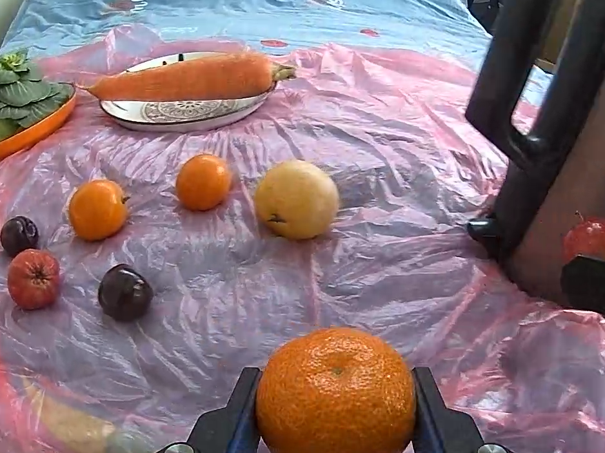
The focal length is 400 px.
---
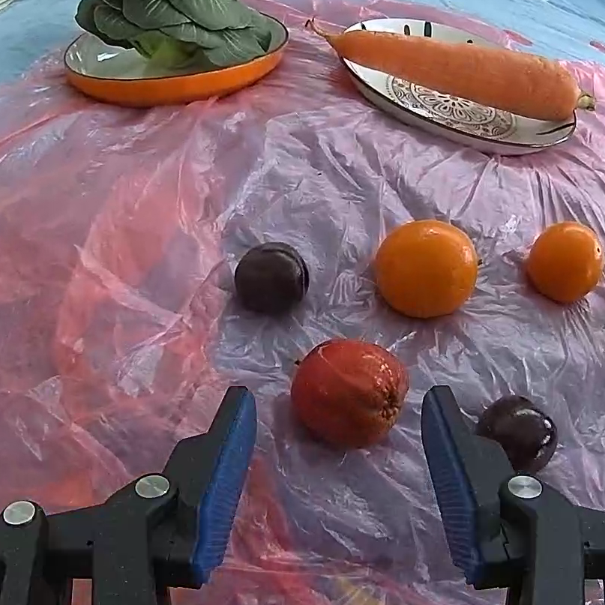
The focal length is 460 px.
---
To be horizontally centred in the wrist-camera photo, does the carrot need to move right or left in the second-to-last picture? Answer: Right
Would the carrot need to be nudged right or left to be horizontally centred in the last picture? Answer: Left
